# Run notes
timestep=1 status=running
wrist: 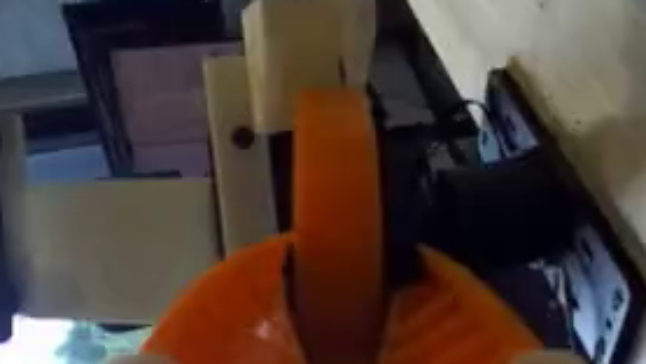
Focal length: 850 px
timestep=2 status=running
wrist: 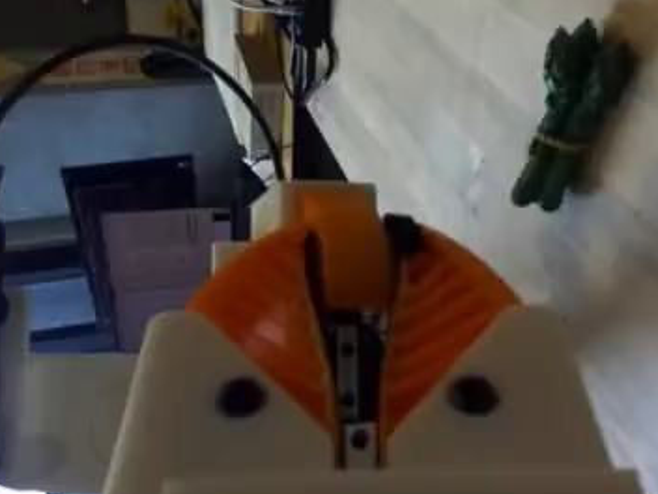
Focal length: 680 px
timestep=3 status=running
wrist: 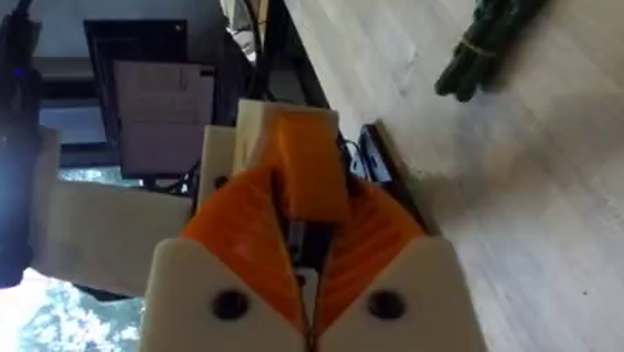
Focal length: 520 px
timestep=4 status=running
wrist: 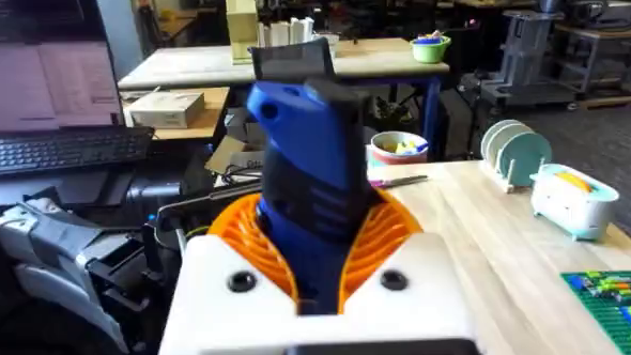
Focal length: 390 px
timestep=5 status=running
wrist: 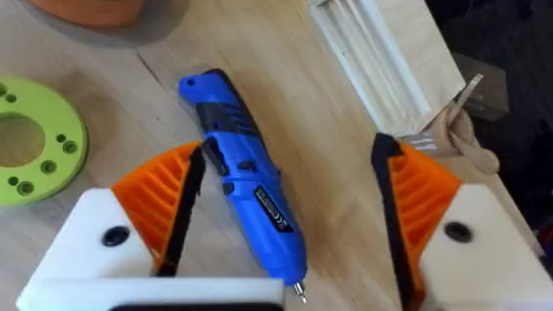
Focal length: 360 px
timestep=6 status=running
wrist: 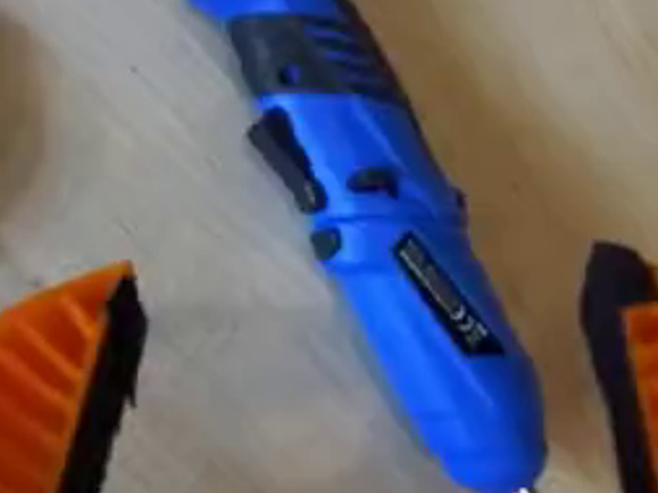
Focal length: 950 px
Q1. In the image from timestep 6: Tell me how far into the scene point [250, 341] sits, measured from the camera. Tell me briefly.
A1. The depth of point [250, 341] is 0.324 m.

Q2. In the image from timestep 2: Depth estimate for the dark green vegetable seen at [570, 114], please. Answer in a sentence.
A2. From where the picture was taken, the dark green vegetable seen at [570, 114] is about 0.314 m away.

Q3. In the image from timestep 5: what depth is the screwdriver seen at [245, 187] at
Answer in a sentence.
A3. Looking through the camera, the screwdriver seen at [245, 187] is about 0.302 m away.

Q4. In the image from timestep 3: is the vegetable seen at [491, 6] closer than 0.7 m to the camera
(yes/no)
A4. yes

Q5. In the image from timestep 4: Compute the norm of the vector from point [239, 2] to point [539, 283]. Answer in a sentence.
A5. The direct distance between point [239, 2] and point [539, 283] works out to 2.017 m.

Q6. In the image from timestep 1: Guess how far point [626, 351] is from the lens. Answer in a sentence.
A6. The estimated depth of point [626, 351] from the camera is 0.435 m.

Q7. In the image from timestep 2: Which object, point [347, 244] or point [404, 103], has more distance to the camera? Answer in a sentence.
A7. As for point [347, 244] and point [404, 103], the farther away is point [404, 103].

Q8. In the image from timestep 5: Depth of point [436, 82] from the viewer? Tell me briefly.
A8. In camera coordinates, point [436, 82] has a depth of 0.416 m.

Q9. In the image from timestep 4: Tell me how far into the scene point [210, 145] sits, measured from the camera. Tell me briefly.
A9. Point [210, 145] has a depth from the camera of 1.044 m.

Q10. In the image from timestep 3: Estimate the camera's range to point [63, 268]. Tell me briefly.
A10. The camera is separated from point [63, 268] by 0.285 m.

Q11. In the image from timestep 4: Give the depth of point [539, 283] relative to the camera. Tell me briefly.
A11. Point [539, 283] has a depth from the camera of 0.576 m.

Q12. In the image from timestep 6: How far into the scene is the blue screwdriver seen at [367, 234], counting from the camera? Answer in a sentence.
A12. Looking through the camera, the blue screwdriver seen at [367, 234] is about 0.300 m away.

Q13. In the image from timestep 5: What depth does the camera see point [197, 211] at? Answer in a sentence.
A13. By my estimate, point [197, 211] is 0.319 m from the camera.

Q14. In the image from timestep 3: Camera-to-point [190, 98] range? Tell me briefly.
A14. The image puts point [190, 98] at a depth of 1.178 m.

